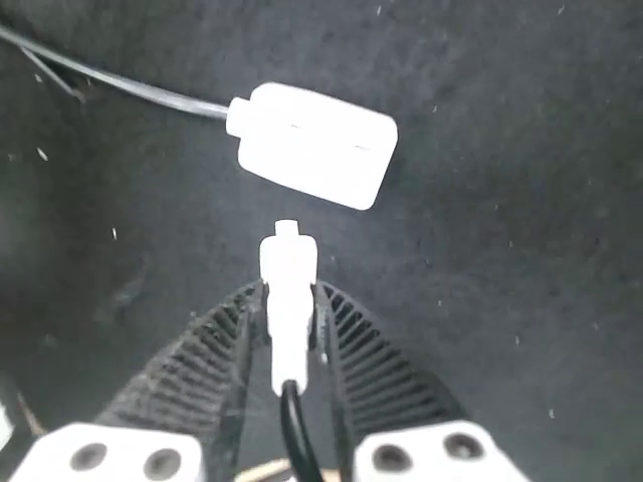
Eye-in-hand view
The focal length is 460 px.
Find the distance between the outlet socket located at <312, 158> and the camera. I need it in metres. 0.154 m
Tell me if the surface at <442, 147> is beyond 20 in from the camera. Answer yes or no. no
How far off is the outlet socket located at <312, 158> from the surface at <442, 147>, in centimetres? 4.9 cm
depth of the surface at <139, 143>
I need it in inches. 6.7 in
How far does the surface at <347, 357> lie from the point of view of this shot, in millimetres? 98 mm
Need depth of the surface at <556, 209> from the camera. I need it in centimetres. 17.2 cm
